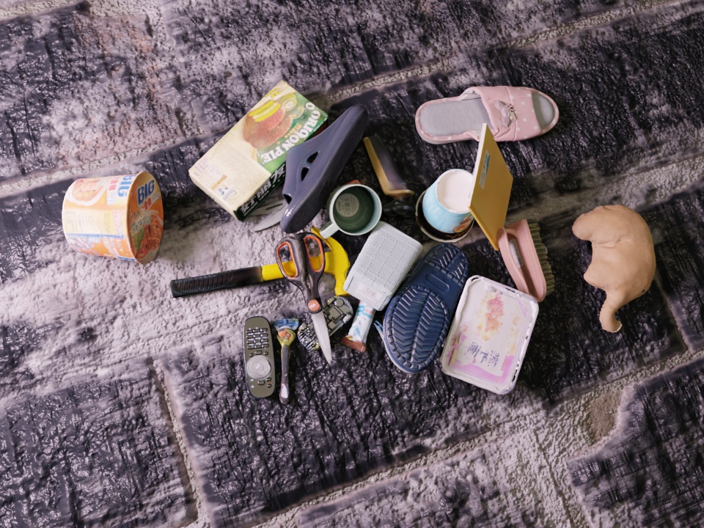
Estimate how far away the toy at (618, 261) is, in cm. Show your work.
Edge pixels: (591, 210), (620, 328)
Actual span ≈ 21.7 cm
Span in the image = sqrt((620 - 591)^2 + (328 - 210)^2) = 122 px
Focal length ≈ 670 px
Distance = focal length * actual span / span in the image = 670 * 21.7 / 122 = 119.2 cm
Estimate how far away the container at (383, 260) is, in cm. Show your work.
Edge pixels: (403, 232), (359, 300)
Actual span ≈ 13.5 cm
Span in the image = sqrt((403 - 359)^2 + (300 - 232)^2) = 81 px
Distance = focal length * actual span / span in the image = 670 * 13.5 / 81 = 111.7 cm
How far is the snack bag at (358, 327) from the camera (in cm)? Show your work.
Edge pixels: (372, 307), (352, 348)
Actual span ≈ 7.8 cm
Span in the image = sqrt((372 - 352)^2 + (348 - 307)^2) = 46 px
Distance = focal length * actual span / span in the image = 670 * 7.8 / 46 = 113.6 cm
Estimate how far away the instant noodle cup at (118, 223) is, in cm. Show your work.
Edge pixels: (62, 217), (163, 217)
Actual span ≈ 16.5 cm
Span in the image = 163 - 62 = 101 px
Distance = focal length * actual span / span in the image = 670 * 16.5 / 101 = 109.5 cm
